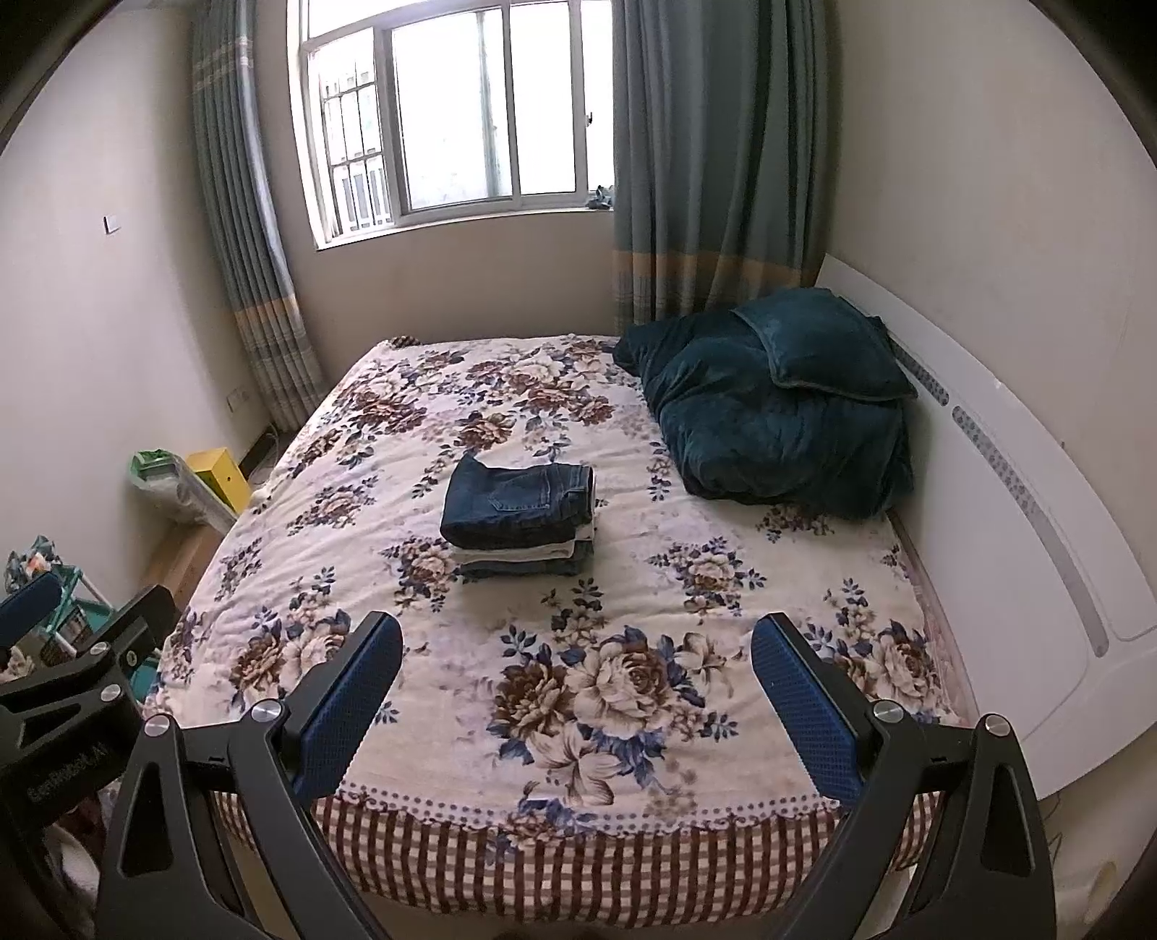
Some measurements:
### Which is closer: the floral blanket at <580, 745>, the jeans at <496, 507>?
floral blanket

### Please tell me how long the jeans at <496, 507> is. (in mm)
269

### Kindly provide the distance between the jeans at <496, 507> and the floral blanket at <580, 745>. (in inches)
16.8

